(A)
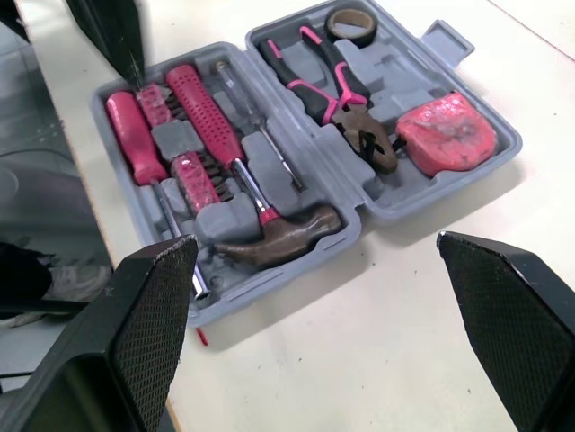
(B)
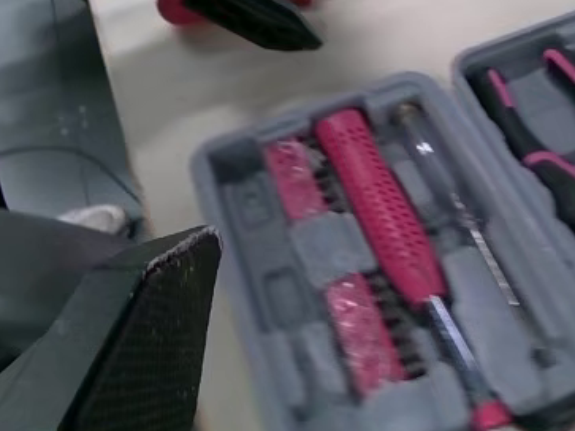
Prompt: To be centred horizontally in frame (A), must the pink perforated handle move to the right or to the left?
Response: Right.

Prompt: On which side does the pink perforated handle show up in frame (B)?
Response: Right.

